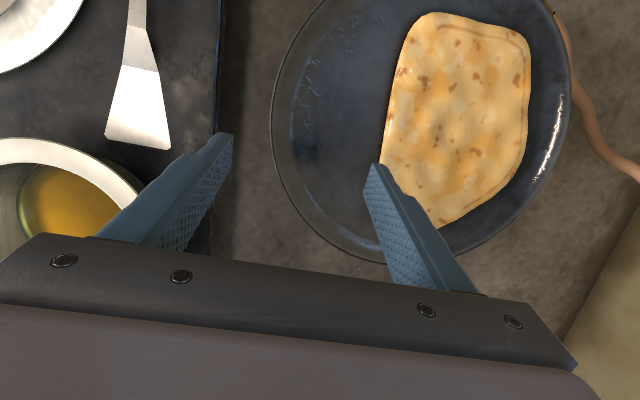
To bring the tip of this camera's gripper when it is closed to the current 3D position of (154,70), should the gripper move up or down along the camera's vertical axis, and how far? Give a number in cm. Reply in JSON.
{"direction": "up", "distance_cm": 10.3}

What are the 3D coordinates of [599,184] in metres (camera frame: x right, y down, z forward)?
(0.399, -0.022, 0.443)

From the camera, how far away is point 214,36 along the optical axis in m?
0.30

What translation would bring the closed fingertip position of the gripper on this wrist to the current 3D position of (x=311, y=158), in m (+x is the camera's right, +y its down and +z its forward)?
(0.004, -0.015, 0.080)

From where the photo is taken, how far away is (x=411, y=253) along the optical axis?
127 millimetres

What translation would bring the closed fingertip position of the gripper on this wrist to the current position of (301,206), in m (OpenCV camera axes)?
(-0.005, 0.029, 0.087)

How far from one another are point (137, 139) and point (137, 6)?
122 mm

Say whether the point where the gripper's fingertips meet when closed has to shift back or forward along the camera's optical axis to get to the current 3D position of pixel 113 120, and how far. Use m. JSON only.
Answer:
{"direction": "forward", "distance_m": 0.109}

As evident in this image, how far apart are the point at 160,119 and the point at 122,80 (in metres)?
0.05

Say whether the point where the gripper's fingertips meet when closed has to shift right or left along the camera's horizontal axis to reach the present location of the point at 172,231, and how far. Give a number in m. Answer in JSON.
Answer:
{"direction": "left", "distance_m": 0.039}

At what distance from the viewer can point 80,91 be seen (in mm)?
306

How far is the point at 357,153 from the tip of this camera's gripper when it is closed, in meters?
0.10

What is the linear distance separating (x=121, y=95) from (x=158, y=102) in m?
0.04

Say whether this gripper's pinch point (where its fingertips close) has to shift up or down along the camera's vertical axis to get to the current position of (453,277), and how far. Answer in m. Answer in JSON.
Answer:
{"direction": "down", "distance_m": 0.050}

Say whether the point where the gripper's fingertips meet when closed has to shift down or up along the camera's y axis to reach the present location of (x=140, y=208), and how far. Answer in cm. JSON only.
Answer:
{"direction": "down", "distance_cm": 2.6}

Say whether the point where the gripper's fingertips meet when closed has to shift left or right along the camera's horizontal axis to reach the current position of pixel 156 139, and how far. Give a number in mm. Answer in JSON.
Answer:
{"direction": "left", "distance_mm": 158}

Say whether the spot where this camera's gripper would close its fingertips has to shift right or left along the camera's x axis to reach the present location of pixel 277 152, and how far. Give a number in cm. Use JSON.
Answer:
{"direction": "left", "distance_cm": 2.5}

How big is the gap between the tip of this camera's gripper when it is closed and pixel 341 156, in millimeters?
89

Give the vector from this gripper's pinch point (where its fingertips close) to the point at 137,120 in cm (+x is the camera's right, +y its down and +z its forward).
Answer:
(-17.4, -5.8, 11.0)

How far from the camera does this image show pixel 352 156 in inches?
11.36
